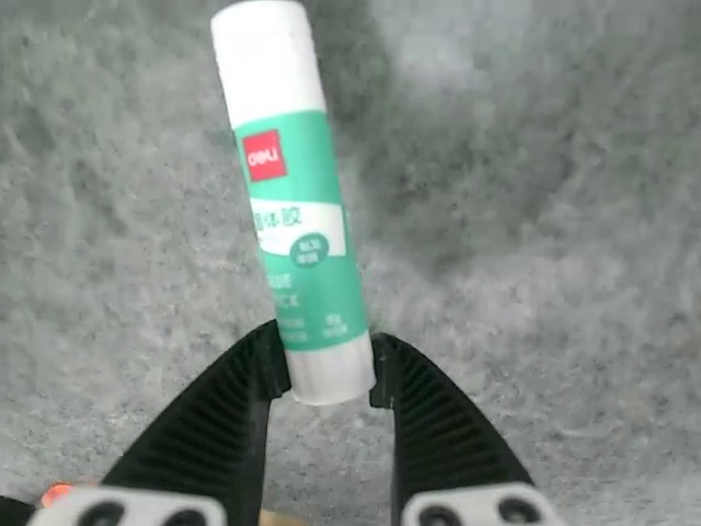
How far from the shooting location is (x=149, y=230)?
0.150 metres

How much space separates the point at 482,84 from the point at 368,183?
0.127ft

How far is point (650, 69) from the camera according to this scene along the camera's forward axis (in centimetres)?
12.0

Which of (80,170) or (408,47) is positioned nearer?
(408,47)

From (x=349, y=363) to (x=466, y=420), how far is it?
2.9cm

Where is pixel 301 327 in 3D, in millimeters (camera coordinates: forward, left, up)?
(109, 13, -14)

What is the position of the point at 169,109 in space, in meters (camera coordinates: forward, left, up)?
(0.131, 0.051, 0.041)

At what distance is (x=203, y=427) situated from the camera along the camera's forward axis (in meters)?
0.089

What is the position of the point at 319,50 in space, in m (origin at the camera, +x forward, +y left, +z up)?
(0.122, 0.010, 0.052)

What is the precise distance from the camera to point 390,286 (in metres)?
0.155

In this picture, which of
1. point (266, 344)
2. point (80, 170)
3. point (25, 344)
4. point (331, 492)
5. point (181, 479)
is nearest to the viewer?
point (181, 479)

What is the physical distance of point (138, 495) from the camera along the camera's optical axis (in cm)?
7.1

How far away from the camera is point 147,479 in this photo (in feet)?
0.249

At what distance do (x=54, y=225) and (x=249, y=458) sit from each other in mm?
108

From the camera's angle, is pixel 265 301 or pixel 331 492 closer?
pixel 265 301

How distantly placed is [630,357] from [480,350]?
0.049 metres

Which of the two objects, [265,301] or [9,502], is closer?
[265,301]

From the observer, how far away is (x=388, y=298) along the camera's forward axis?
15.7 centimetres

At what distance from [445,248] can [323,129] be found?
0.059 metres

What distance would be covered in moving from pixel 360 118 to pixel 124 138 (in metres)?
0.065

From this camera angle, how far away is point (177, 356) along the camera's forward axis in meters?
0.174

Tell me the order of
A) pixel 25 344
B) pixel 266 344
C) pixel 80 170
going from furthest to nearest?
pixel 25 344 > pixel 80 170 > pixel 266 344

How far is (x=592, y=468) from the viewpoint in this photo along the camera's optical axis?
190 millimetres
